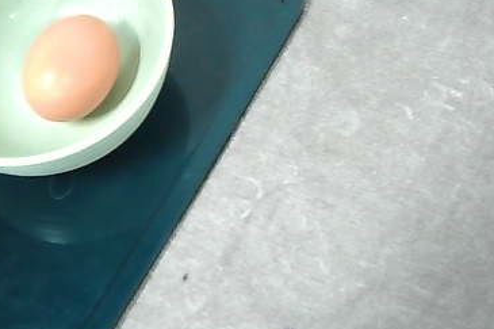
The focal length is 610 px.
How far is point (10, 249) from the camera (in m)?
0.306
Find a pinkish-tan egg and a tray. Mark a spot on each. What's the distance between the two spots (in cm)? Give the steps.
Pinkish-tan egg: at (75, 58), depth ≈ 28.9 cm
Tray: at (11, 270), depth ≈ 30.2 cm
Difference in the image plane ≈ 10.7 cm
Depth difference = 30.2 − 28.9 = 1.3 cm
Distance = √(difference in the image plane² + depth difference²) = √(10.7² + 1.3²) = 10.8 cm
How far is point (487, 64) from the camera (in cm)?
32.7
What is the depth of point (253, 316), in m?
0.291
